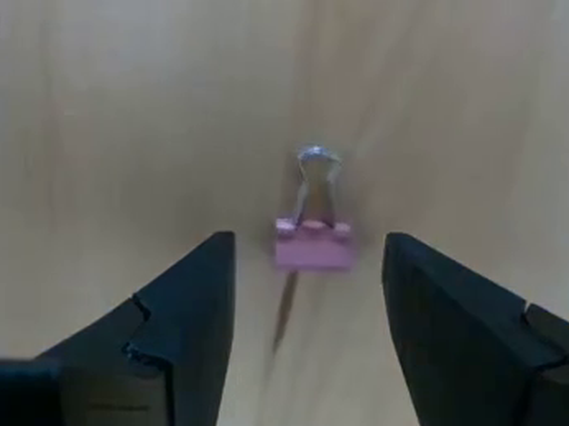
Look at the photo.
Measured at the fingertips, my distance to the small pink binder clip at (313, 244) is 0.6 cm.
